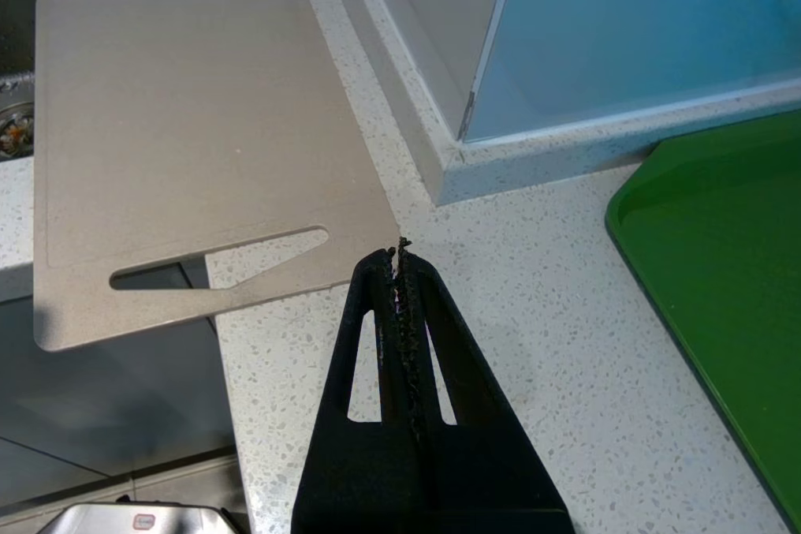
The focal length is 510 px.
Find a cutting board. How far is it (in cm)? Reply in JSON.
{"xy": [202, 152], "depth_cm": 39.7}
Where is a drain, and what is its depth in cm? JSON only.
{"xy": [9, 131], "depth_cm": 72.3}
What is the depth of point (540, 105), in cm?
33.3
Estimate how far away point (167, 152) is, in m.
0.397
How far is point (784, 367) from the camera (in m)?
0.320
